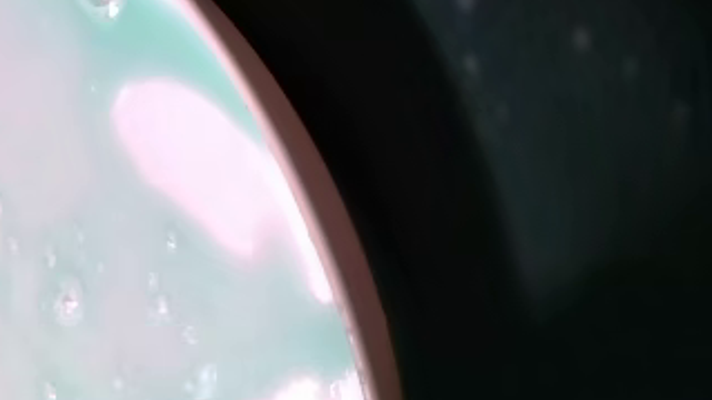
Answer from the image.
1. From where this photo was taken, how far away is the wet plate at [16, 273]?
approximately 5.2 inches
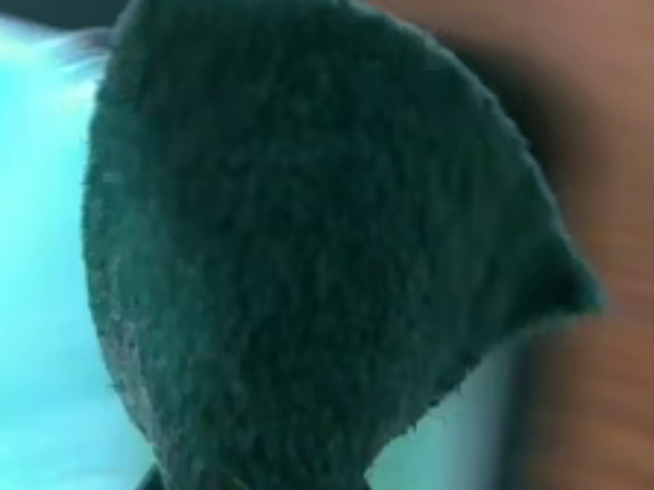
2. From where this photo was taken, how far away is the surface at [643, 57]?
approximately 11.6 inches
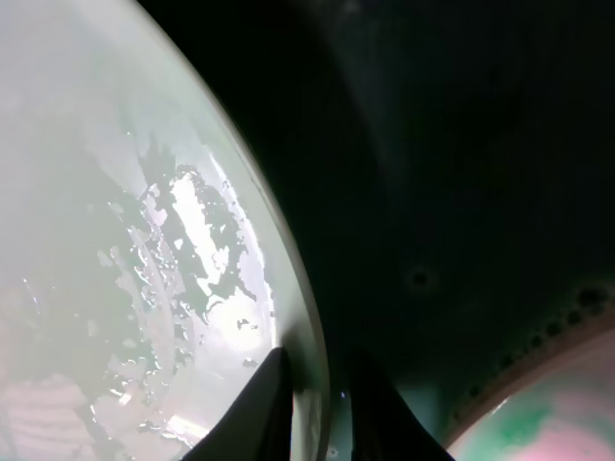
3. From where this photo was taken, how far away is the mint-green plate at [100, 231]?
approximately 4.2 inches
